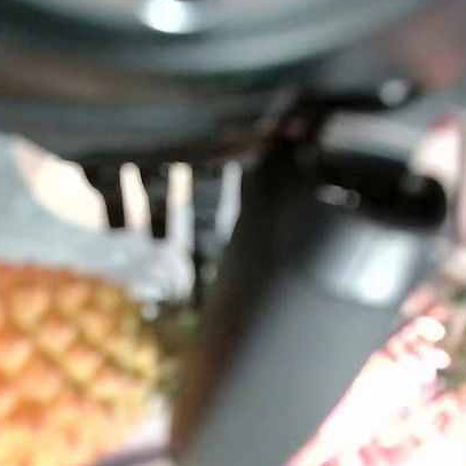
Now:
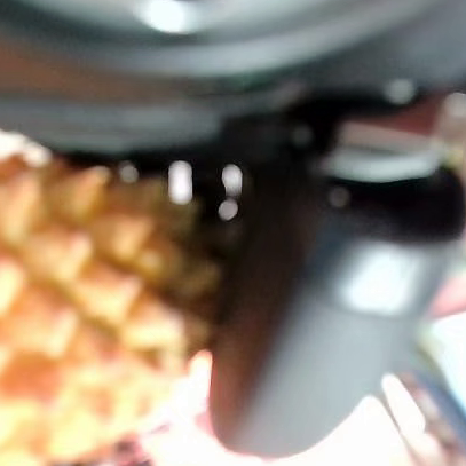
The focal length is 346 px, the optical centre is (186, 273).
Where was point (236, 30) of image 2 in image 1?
moved
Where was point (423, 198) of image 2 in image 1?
on the gripper
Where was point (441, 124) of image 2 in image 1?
moved
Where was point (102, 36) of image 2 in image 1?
on the gripper
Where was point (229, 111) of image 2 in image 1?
on the gripper
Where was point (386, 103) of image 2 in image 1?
on the gripper
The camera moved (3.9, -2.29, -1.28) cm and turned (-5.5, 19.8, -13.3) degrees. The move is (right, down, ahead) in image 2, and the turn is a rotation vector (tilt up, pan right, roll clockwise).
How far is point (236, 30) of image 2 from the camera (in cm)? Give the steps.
Same point in image 1: it moved, so can't triangulate
Estimated depth ~ 4.1 cm
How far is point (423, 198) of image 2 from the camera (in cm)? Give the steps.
Same point in image 1: it moves with the camera, so can't triangulate
Estimated depth ~ 5.2 cm
